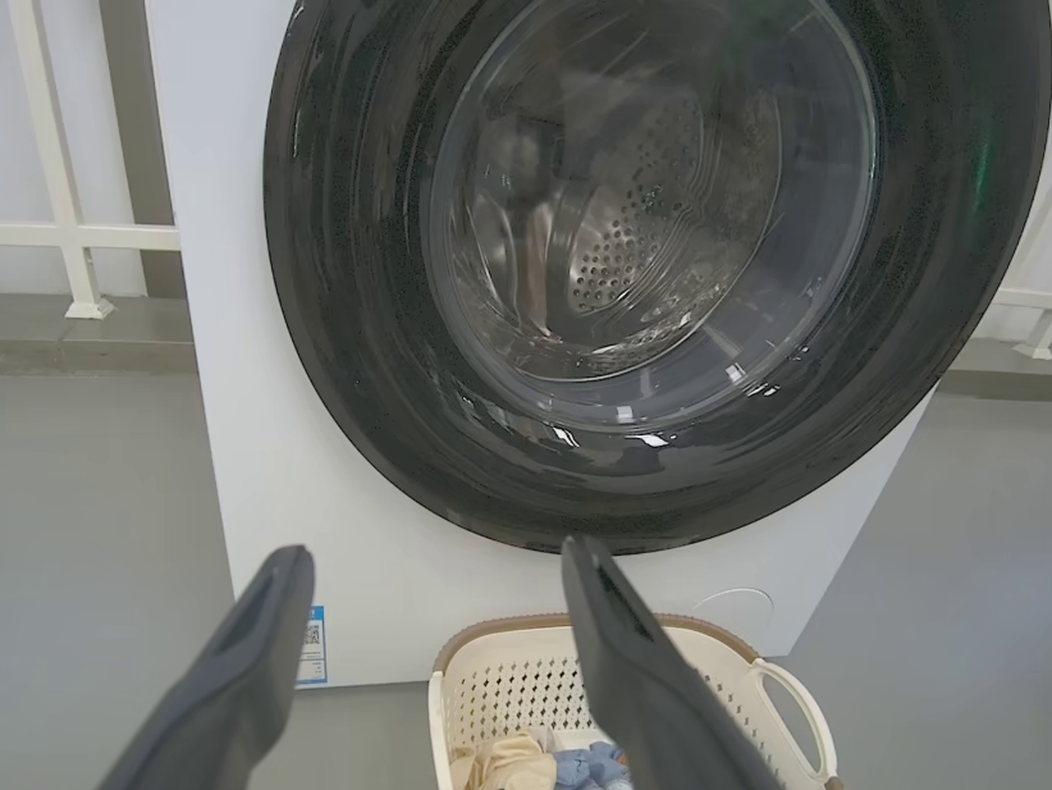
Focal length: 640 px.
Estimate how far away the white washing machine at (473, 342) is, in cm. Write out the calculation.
Actual span: about 51.2 cm
Opposite edges: (196, 342), (961, 342)
Span in pixels = 961 - 196 = 765 px
Depth = focal length * actual span / span in pixels = 640 * 51.2 / 765 = 42.8 cm
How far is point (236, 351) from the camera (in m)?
0.408
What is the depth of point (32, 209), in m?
1.086
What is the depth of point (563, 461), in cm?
46.1
